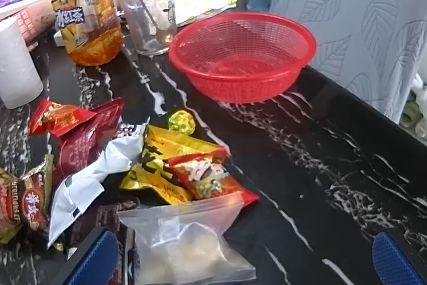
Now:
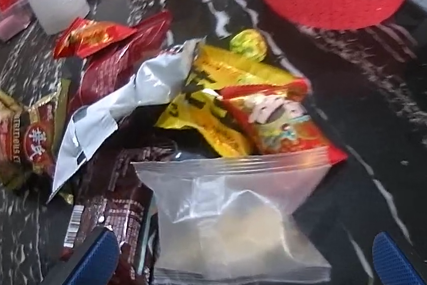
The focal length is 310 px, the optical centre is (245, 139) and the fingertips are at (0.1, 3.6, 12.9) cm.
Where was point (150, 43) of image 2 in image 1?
[110, 124]
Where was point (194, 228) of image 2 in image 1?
[164, 249]
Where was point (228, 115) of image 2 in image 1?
[173, 176]
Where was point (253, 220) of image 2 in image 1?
[200, 241]
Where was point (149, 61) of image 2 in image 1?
[114, 141]
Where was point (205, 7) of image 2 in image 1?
[143, 88]
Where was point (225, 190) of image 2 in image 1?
[180, 224]
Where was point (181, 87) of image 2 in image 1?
[138, 159]
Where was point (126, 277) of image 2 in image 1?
out of view
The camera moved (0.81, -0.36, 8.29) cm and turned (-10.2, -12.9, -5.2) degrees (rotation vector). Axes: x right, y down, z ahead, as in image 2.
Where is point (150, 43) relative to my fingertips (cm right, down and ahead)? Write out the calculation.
Match in image 1: (110, 124)
Lens distortion: too large to triangulate
Depth by eye ≈ 22.0 cm
Right of the camera ≈ -7.2 cm
Down from the camera ≈ -7.3 cm
Offset = (right, down, depth) - fingertips = (-7.2, -7.3, 22.0) - (0.1, 3.6, 12.9) = (-7.3, -10.9, 9.1) cm
Would closing now pinch that exact spot? no
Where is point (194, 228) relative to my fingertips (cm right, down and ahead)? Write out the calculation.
Match in image 1: (164, 249)
Lens distortion: too large to triangulate
Depth by eye ≈ 13.4 cm
Right of the camera ≈ -2.3 cm
Down from the camera ≈ 4.0 cm
Offset = (right, down, depth) - fingertips = (-2.3, 4.0, 13.4) - (0.1, 3.6, 12.9) = (-2.4, 0.4, 0.5) cm
Would closing now pinch that exact spot? maybe
